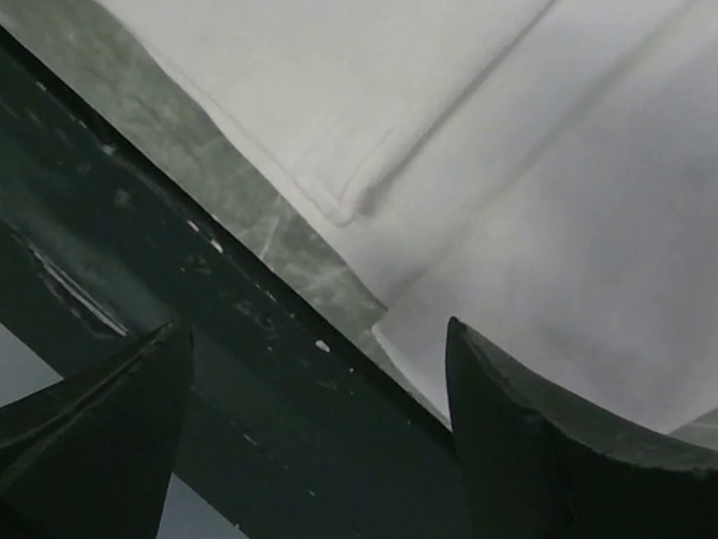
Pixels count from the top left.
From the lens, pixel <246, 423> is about 24.2 cm away.
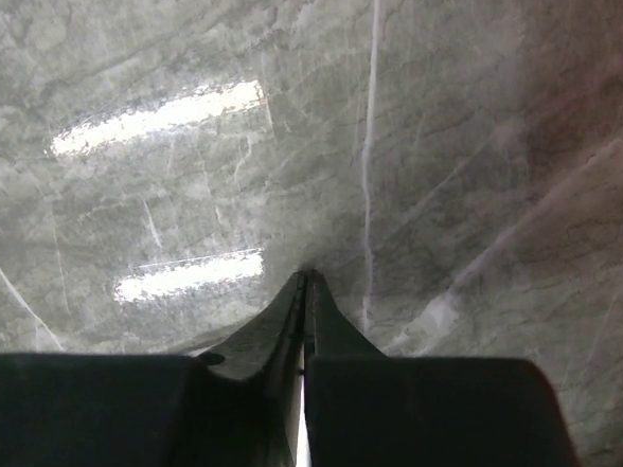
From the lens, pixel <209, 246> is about 14.8 cm away.
